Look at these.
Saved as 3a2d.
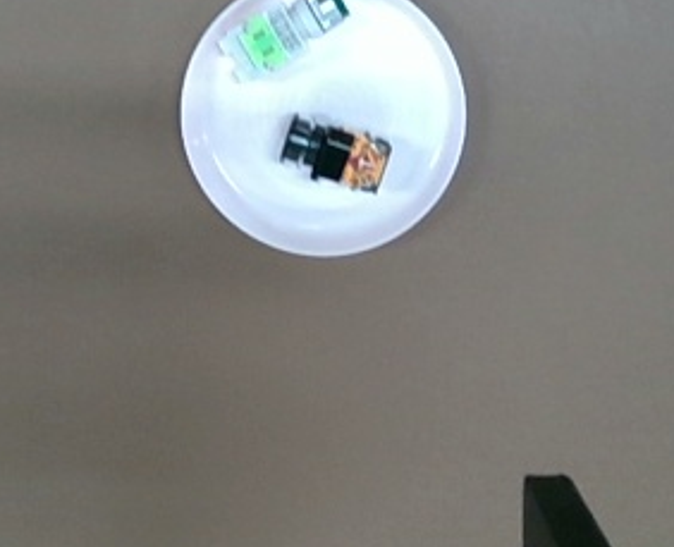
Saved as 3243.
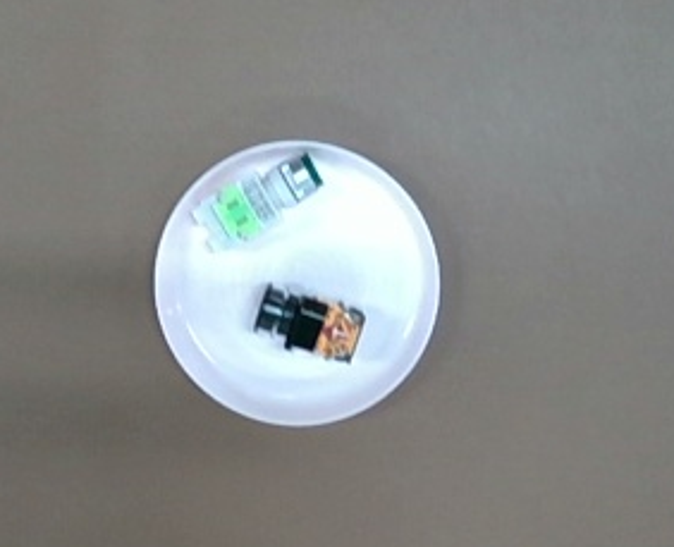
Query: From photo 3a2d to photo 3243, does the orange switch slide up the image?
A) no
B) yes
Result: A) no
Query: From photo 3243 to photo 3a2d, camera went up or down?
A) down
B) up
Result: A) down
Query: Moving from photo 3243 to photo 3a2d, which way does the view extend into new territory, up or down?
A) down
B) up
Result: A) down
